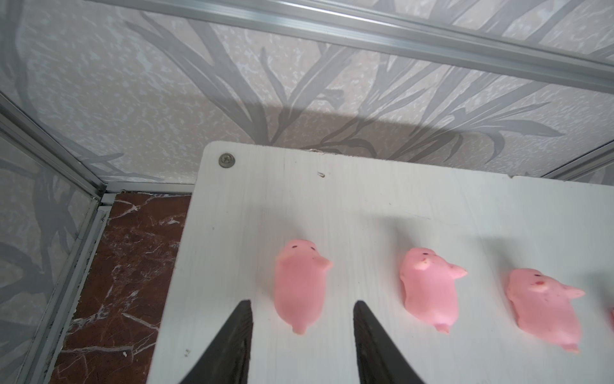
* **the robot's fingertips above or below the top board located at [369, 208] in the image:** Below
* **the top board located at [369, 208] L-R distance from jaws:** Right: 6 cm
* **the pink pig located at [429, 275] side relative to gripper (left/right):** Right
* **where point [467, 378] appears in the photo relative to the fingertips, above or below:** Below
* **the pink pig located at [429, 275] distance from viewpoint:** 14 cm
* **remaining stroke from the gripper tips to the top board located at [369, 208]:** 9 cm
